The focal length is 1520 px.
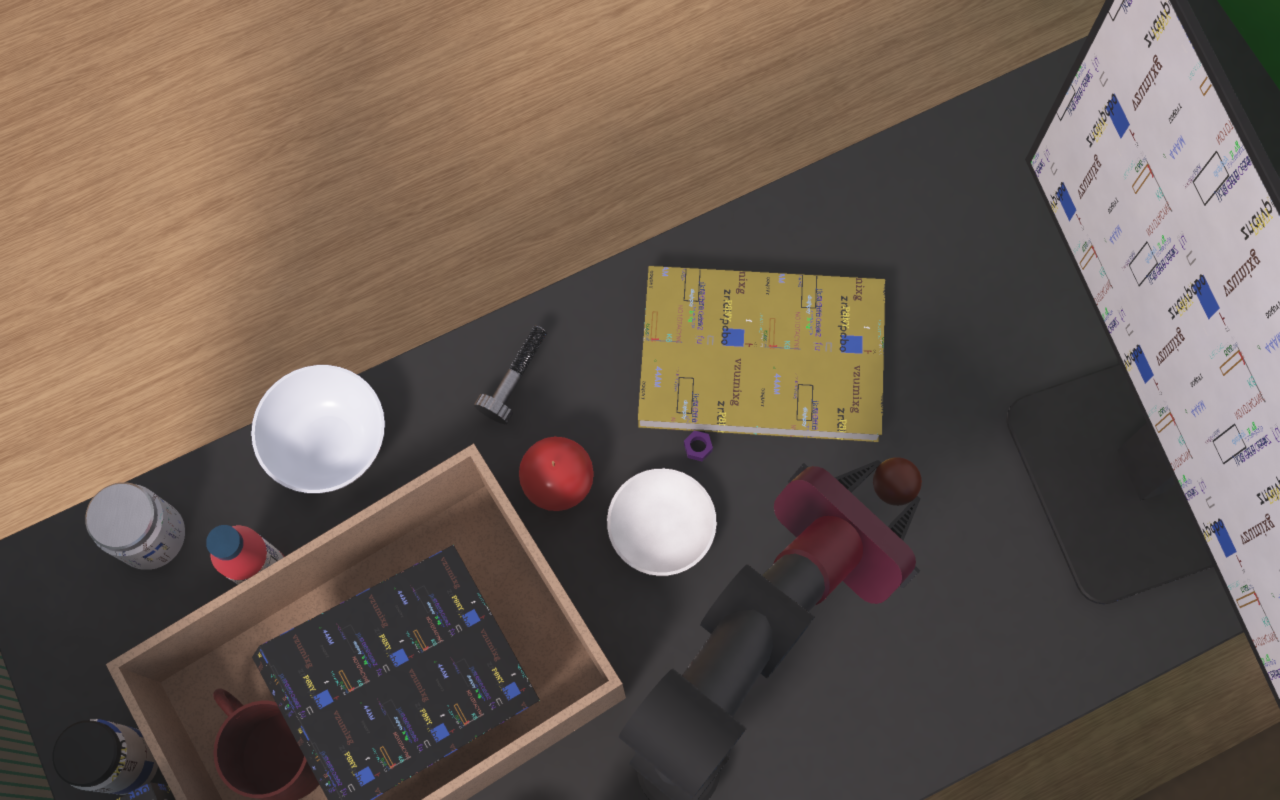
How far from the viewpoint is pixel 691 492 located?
58.93 inches

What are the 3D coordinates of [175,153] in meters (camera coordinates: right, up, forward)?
(-0.786, 0.417, 2.569)

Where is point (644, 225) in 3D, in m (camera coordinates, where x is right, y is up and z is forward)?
(0.007, 0.289, 2.515)

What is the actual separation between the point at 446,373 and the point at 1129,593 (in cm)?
70.9

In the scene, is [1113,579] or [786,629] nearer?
[786,629]

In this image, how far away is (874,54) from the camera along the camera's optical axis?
260.0 centimetres

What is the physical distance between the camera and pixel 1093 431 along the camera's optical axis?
1.512 meters

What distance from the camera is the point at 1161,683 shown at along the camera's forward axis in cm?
228.1

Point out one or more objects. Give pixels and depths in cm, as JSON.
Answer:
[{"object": "jar", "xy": [135, 525], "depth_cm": 141.5}, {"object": "bottle", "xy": [240, 552], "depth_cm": 136.5}]

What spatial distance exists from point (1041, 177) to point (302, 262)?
4.656 ft

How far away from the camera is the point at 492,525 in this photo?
1.502 metres

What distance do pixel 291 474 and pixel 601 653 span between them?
0.380 metres

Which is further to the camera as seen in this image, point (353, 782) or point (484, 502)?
point (484, 502)

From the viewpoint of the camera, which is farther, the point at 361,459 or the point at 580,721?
the point at 361,459

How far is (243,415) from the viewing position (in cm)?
243.0

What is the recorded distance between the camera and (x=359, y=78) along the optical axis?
260.4 cm

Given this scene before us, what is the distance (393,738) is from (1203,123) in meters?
0.825

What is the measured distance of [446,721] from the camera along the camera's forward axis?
1.337 meters
